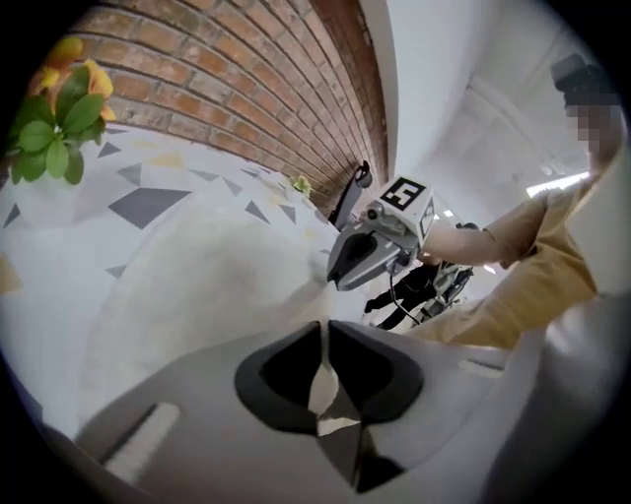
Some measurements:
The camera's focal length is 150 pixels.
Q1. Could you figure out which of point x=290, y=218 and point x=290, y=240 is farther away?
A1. Point x=290, y=218.

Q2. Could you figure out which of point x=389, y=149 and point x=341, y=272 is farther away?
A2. Point x=389, y=149.

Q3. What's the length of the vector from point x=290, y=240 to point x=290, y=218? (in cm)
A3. Roughly 10 cm.

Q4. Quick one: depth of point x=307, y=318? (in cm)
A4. Roughly 18 cm.

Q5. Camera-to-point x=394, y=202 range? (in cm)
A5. Roughly 19 cm.

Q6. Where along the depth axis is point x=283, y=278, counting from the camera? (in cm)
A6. Roughly 21 cm.

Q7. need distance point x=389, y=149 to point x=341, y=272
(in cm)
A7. Roughly 139 cm.

